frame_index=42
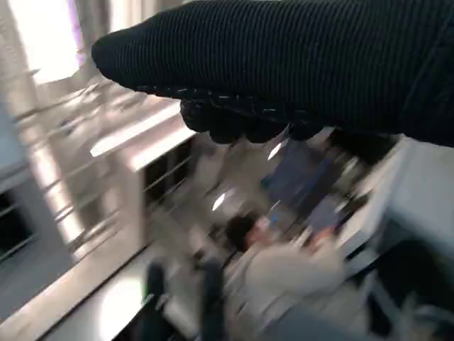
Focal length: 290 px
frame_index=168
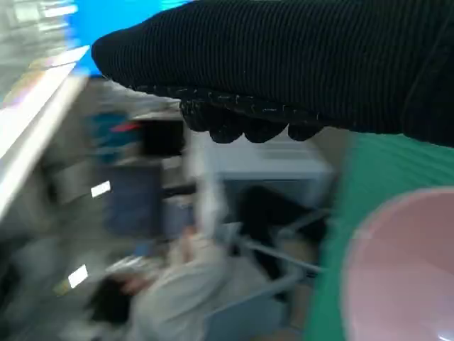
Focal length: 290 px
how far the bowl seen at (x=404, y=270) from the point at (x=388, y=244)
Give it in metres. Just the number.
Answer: 0.022
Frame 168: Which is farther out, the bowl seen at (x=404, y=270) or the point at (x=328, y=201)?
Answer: point at (x=328, y=201)
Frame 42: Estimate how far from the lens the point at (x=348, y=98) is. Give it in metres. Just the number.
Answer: 0.056
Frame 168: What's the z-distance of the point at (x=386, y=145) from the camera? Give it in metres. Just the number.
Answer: 0.383
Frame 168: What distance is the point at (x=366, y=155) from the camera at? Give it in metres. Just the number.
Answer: 0.417
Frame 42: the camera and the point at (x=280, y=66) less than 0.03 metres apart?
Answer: No.
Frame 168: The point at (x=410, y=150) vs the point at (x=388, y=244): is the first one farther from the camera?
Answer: Yes.
